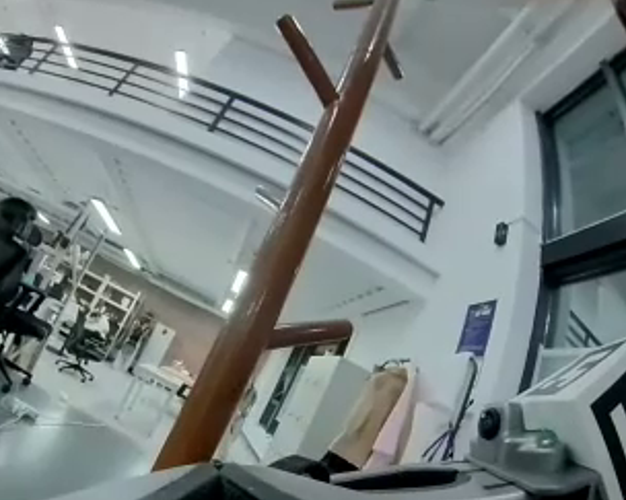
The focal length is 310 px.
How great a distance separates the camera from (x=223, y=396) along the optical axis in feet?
0.561

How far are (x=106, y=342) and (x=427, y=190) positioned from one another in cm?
516.2

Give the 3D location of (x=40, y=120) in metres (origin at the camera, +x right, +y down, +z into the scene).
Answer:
(-2.901, -1.673, 2.619)

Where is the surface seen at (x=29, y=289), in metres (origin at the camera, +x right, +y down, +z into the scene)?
(-2.010, 0.197, 1.632)

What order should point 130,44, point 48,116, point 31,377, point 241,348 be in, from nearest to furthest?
1. point 241,348
2. point 31,377
3. point 48,116
4. point 130,44

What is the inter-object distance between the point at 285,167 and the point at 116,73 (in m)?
2.394

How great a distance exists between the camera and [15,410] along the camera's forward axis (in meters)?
1.222

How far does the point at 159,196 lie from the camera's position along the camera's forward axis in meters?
3.596

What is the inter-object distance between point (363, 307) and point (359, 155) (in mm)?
1873

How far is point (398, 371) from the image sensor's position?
217.4cm

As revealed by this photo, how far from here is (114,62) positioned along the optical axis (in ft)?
10.447

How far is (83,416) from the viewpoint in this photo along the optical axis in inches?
76.00

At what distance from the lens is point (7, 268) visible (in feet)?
3.959

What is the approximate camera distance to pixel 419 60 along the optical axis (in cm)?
374.2

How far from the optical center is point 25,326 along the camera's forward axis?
157.1 cm

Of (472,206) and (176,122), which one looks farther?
(472,206)

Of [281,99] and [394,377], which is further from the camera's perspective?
[281,99]

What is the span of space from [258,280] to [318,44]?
4.492 m

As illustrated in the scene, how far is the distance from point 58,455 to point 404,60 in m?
5.121

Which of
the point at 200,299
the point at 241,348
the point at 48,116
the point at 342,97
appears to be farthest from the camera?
the point at 200,299

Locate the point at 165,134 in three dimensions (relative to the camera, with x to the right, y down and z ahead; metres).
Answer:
(-1.402, -1.224, 2.888)

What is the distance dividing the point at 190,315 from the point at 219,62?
3.879 metres

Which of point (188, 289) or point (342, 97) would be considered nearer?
point (342, 97)
